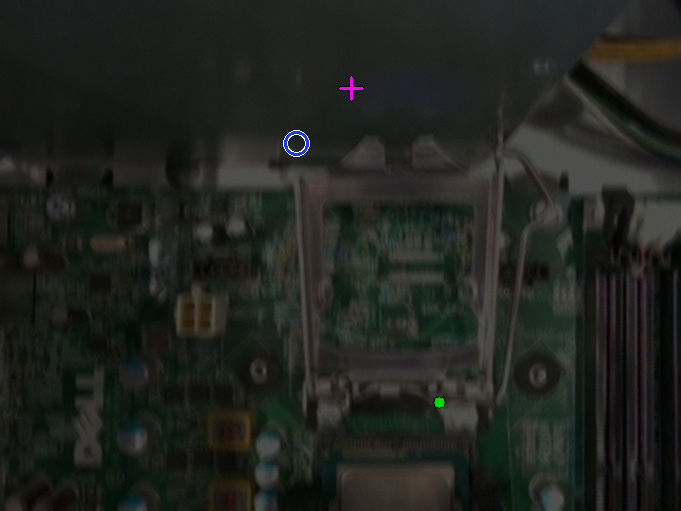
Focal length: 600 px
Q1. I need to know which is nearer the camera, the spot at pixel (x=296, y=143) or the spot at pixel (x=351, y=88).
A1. the spot at pixel (x=351, y=88)

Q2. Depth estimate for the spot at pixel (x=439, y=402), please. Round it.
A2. about 16cm

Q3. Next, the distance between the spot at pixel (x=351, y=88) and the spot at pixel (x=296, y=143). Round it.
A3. about 4cm

